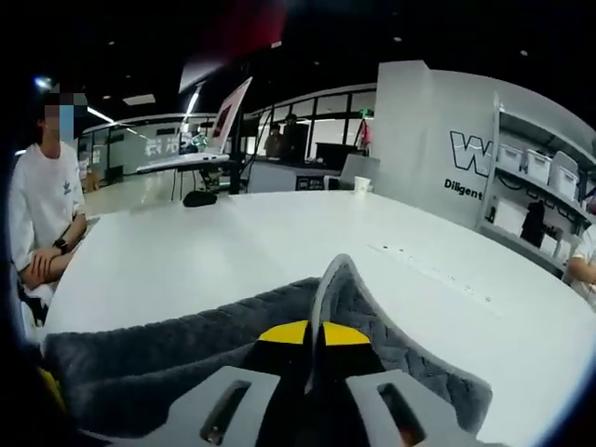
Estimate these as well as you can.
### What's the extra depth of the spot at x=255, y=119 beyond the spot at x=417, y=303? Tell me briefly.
My estimate is 239.0 centimeters.

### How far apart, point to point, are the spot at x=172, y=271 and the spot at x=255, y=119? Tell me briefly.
About 306.6 centimeters, straight-line.

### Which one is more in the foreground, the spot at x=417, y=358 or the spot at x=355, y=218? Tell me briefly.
Pretty sure it's the spot at x=417, y=358.

